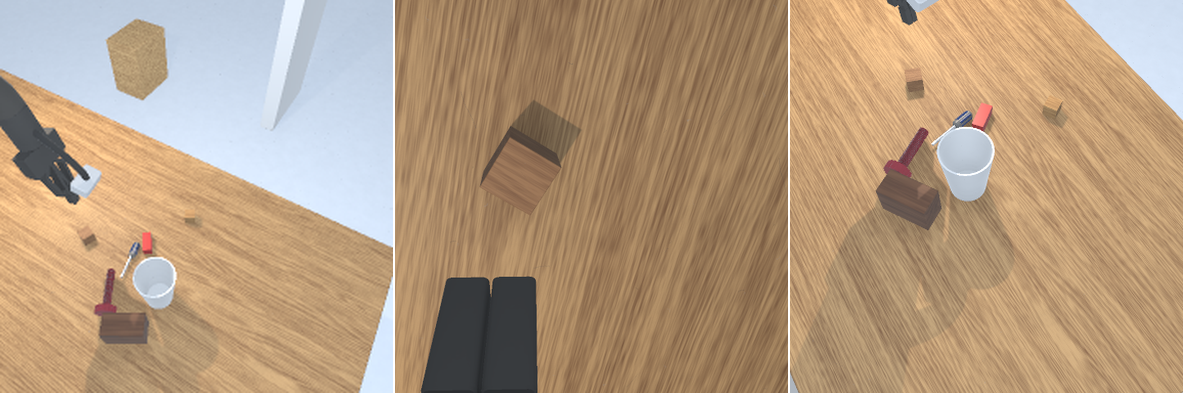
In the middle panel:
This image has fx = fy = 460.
For this frame, decide whether the end effector is aligned with the cube to within 2 centimeters. Yes or no?

no

